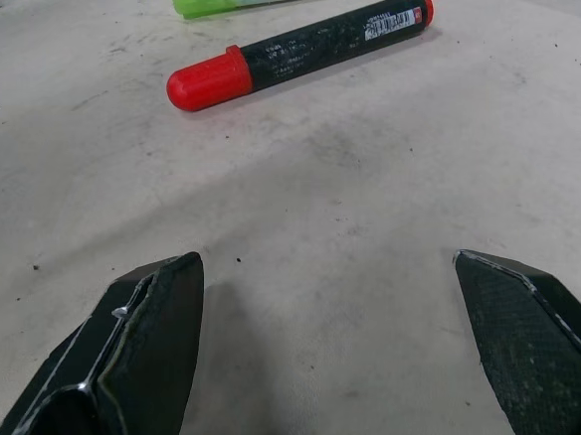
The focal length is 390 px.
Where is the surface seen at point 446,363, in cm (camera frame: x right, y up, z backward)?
(3.6, -3.4, -9.1)

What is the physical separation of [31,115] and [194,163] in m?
0.091

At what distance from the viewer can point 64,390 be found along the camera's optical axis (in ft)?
0.176

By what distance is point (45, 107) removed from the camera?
0.578ft

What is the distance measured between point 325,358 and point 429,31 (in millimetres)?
165

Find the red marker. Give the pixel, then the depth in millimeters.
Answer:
(298,50), 167 millimeters

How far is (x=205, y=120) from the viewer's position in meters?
0.159

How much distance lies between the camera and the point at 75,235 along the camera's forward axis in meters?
0.123

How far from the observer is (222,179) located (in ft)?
0.444

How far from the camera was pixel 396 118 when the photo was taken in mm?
148

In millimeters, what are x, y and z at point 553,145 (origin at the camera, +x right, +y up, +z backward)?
(88, 24, -132)

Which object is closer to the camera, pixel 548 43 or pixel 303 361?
pixel 303 361

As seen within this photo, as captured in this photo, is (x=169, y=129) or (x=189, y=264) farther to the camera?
(x=169, y=129)

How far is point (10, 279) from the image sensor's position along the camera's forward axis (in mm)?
113

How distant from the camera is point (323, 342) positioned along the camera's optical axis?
0.094 metres

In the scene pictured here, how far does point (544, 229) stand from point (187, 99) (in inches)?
5.21

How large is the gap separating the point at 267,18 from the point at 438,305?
0.598 ft

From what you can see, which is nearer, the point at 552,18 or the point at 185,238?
the point at 185,238
